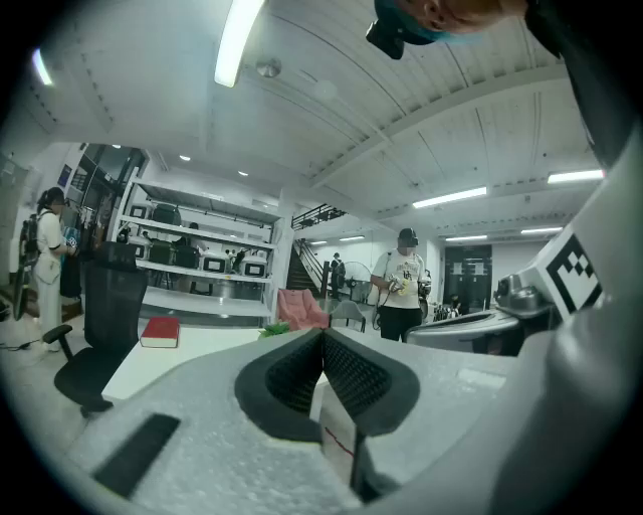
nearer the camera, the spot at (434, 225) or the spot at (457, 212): The spot at (457, 212)
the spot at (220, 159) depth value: 1.92 meters
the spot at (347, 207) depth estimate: 3.36 meters
